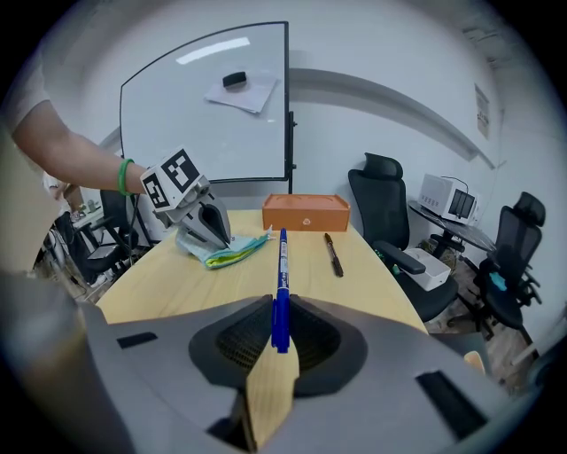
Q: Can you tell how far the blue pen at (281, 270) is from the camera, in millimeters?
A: about 135 millimeters
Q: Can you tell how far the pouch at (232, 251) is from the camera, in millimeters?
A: about 256 millimeters
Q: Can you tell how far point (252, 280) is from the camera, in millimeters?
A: about 223 millimeters
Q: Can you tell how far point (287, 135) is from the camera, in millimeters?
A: about 542 millimeters
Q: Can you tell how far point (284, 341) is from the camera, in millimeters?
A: about 93 millimeters
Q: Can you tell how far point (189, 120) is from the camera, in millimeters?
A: about 479 millimeters
